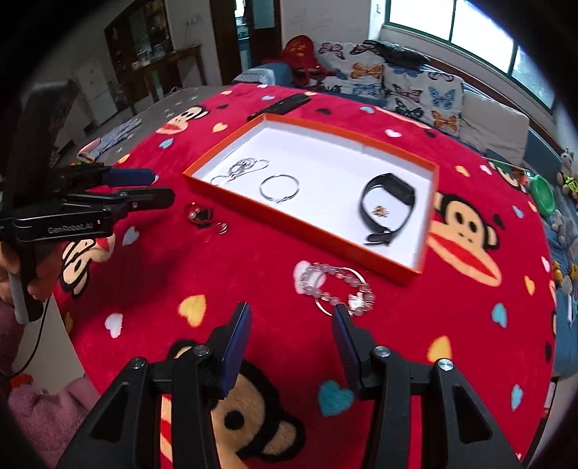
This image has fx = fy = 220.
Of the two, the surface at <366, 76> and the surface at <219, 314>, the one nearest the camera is the surface at <219, 314>.
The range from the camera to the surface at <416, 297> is 18.7cm.
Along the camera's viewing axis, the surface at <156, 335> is 17.5cm out.
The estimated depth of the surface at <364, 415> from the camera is 13.5cm.
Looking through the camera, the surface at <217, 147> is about 29.0cm away.
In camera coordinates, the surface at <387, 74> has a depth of 109.0cm.
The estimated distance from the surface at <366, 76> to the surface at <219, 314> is 173.7cm.
